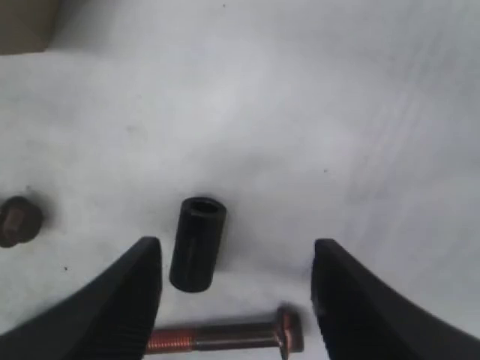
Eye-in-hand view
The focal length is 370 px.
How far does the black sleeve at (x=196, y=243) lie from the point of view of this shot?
Roughly 144 mm.
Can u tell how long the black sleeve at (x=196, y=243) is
About 39 mm, I think.
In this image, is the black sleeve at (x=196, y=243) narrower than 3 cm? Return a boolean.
true
